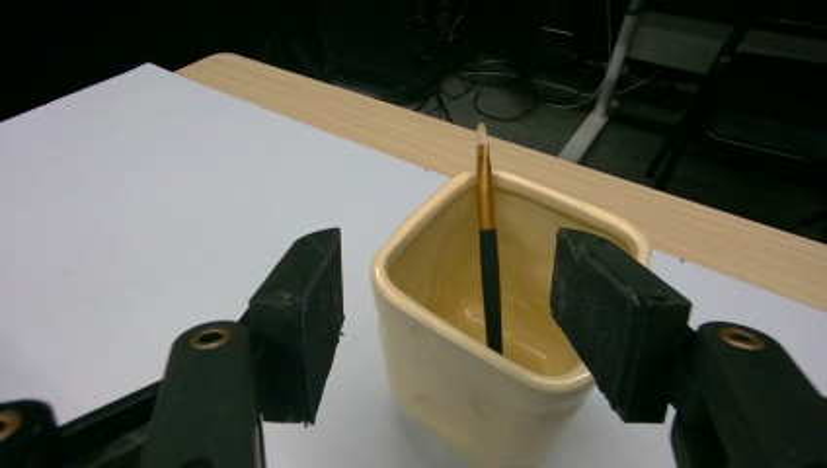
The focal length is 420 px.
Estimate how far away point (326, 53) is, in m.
1.48
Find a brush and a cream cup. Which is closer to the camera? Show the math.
Brush: at (484, 242), depth: about 17.5 cm
Cream cup: at (488, 389), depth: about 13.0 cm
Compare the depths: 13.0 < 17.5
Closer: cream cup
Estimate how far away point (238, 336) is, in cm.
6.7
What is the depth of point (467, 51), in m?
1.83
